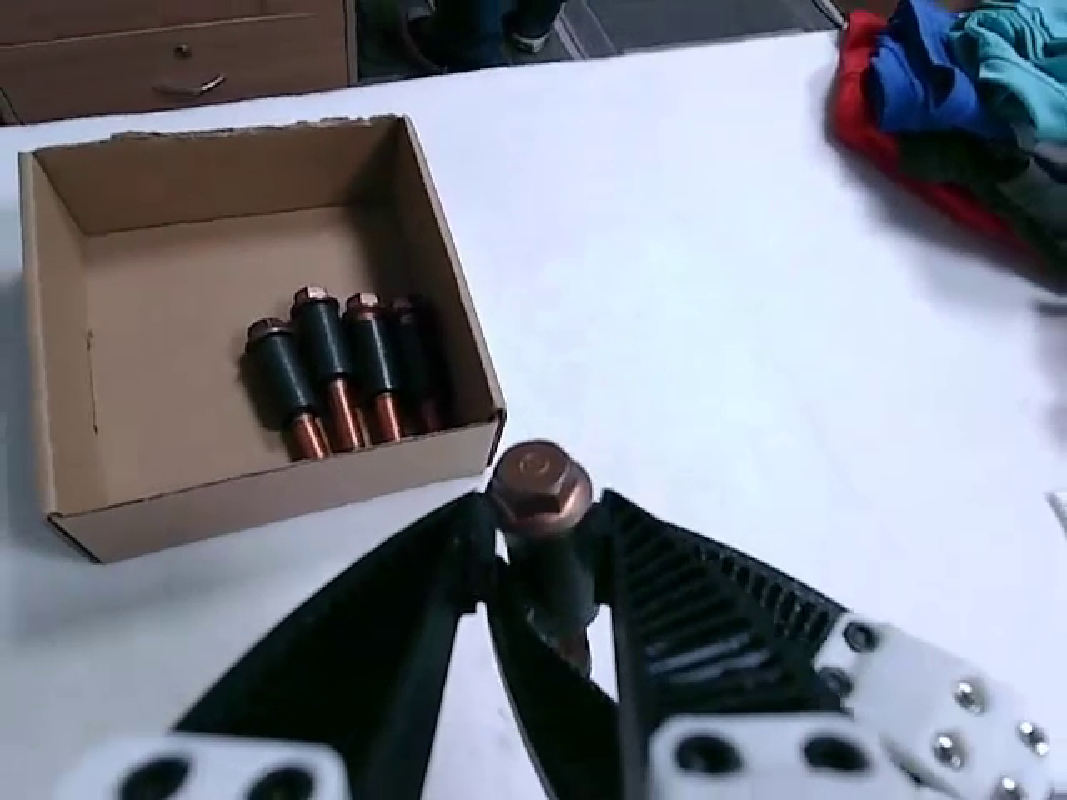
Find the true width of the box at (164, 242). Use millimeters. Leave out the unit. 154
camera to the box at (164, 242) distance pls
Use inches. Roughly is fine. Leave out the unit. 14
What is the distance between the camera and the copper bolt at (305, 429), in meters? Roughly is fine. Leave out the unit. 0.31
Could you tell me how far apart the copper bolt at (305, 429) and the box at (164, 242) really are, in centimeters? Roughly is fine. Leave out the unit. 13
